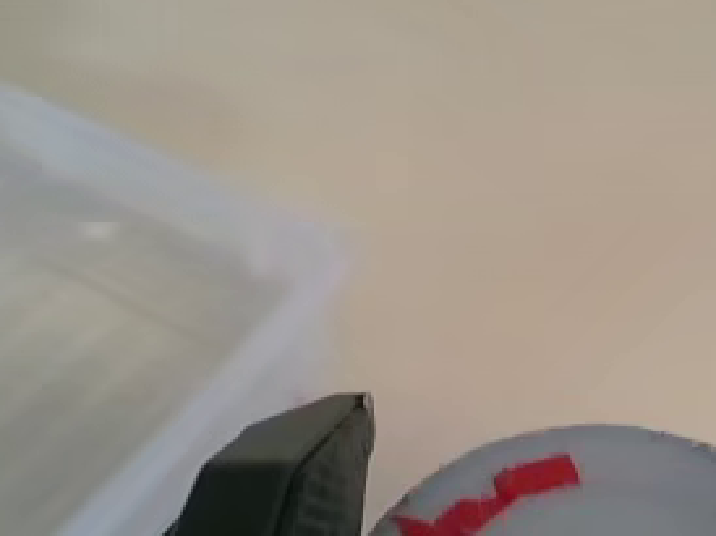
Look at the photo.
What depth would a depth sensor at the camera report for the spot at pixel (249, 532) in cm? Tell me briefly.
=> I'd say 7.1 centimetres.
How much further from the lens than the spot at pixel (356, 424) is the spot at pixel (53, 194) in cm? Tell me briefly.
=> The spot at pixel (53, 194) is 21.6 centimetres farther back.
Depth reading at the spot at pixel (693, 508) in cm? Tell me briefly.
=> About 8.4 centimetres.
